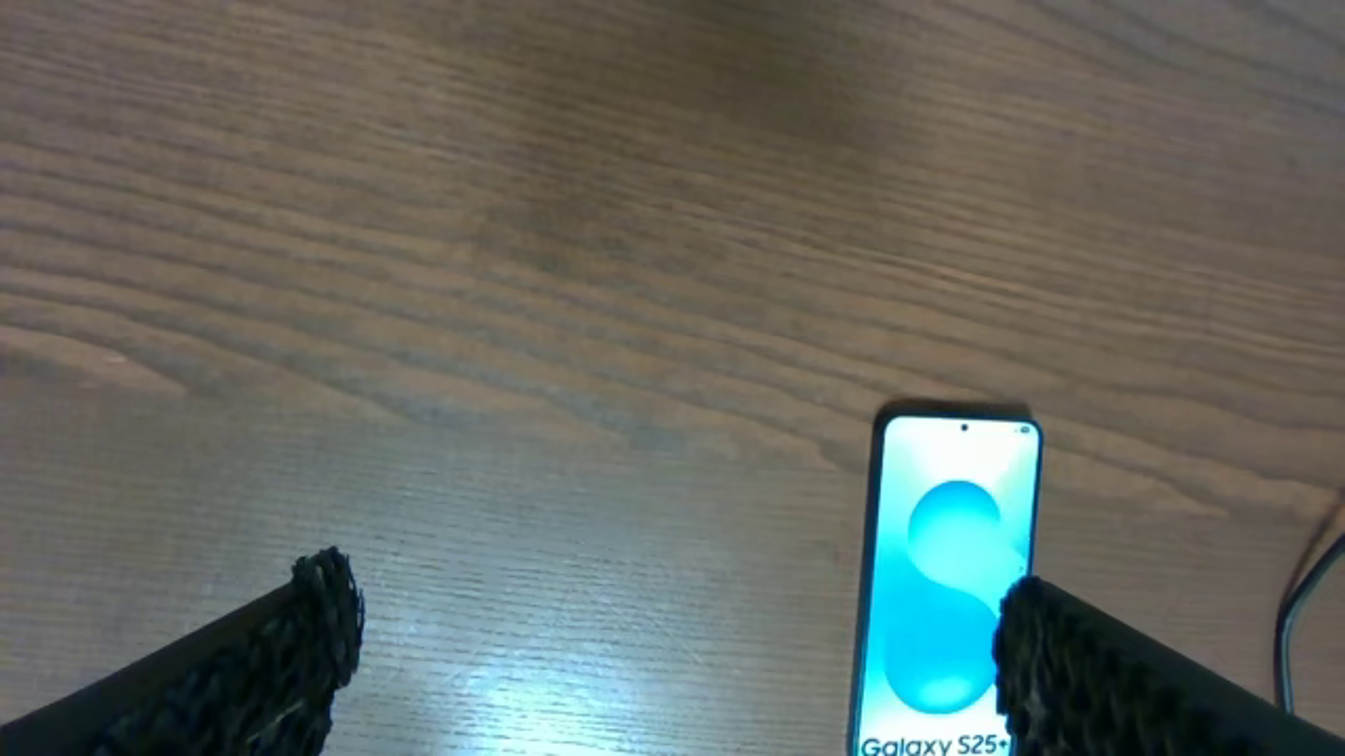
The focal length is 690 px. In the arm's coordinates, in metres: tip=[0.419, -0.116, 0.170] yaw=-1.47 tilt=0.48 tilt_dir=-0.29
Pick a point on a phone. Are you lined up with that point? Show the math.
Phone: pixel (946, 589)
Going straight down, the gripper lands at: (586, 456)
Gap right in the image: about 0.152 m
Gap up in the image: about -0.059 m
Image right, in the arm's axes = (cos(yaw), sin(yaw)) = (cos(-1.47), sin(-1.47)) = (0.101, -0.995)
Image up, in the arm's axes = (-sin(yaw), cos(yaw)) = (0.995, 0.101)
Move = gap right * image right + gap up * image up = 0.152 * (0.101, -0.995) + (-0.059) * (0.995, 0.101) = (-0.043, -0.157) m
New position = tip + move = (0.419, -0.116) + (-0.043, -0.157) = (0.376, -0.273) m
Length of the move = sqrt((-0.043)^2 + (-0.157)^2) = 0.163 m
Lined up (within 0.02 m)? 0.163 >= 0.02, so no
